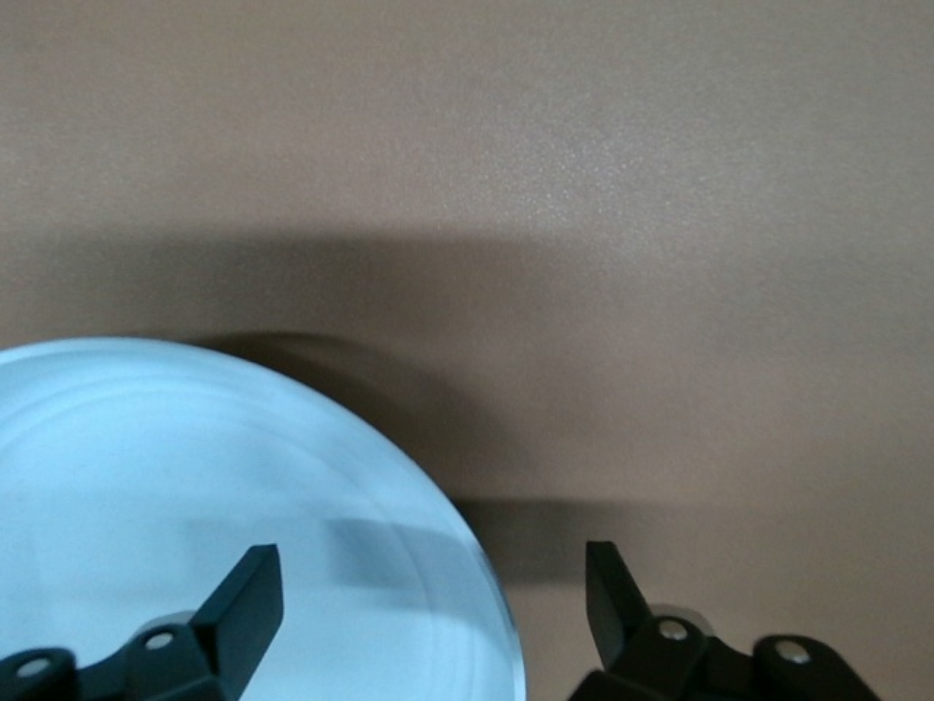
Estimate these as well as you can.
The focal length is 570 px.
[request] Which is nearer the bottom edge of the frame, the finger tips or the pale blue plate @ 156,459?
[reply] The finger tips are closer to the bottom edge than the pale blue plate @ 156,459.
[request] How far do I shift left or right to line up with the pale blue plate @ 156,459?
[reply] With respect to the gripper tips, the lateral displacement of the pale blue plate @ 156,459 is 7.8cm left.
